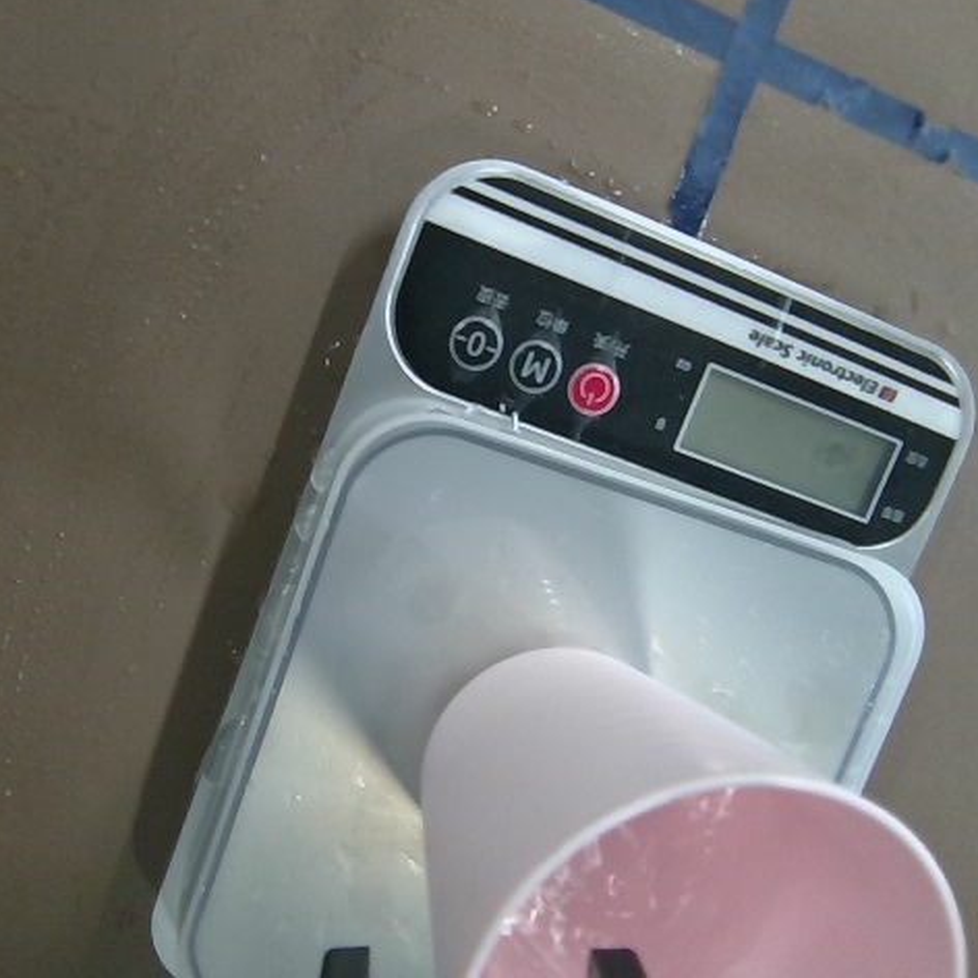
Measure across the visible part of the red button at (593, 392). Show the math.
Real size ≈ 1.2 cm
Endpoints: (593, 363), (593, 415)
Apparent size = 415 - 363 = 52 px
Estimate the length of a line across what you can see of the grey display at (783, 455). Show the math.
Real size ≈ 2.0 cm
Endpoints: (772, 483), (804, 405)
Apparent size = √((804 - 772)² + (483 - 405)²) = 84 px
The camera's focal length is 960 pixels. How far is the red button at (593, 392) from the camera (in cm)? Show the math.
Distance = focal length · real size / apparent size = 960 · 1.2 / 52 = 22.2 cm
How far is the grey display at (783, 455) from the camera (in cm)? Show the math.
Distance = focal length · real size / apparent size = 960 · 2.0 / 84 = 22.9 cm
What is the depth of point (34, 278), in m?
0.215
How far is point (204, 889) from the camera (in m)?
0.211
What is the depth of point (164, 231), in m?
0.217
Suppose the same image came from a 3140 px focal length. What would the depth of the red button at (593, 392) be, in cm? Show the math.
Distance = focal length · real size / apparent size = 3140 · 1.2 / 52 = 72.5 cm
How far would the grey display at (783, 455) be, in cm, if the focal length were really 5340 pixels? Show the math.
Distance = focal length · real size / apparent size = 5340 · 2.0 / 84 = 127.1 cm
